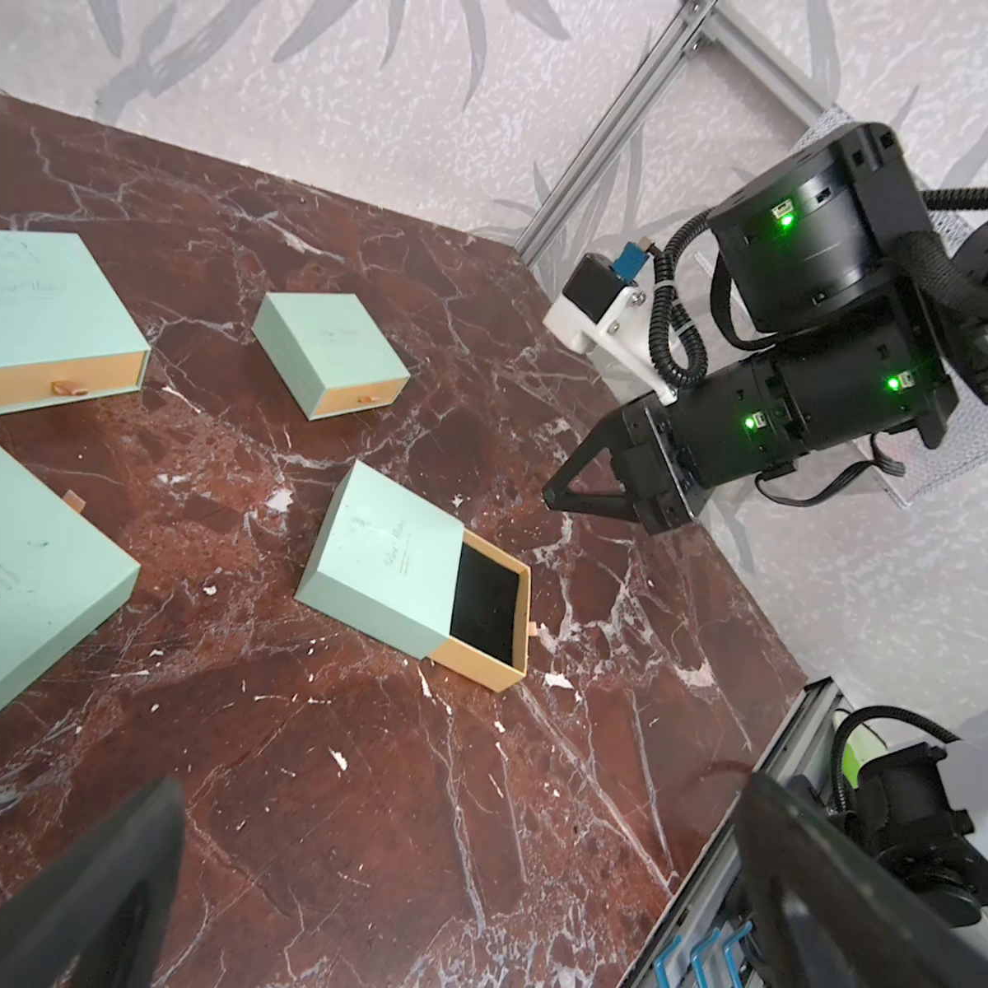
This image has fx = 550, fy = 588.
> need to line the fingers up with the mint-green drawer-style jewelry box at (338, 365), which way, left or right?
Left
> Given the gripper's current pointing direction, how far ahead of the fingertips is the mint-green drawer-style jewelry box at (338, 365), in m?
0.359 m
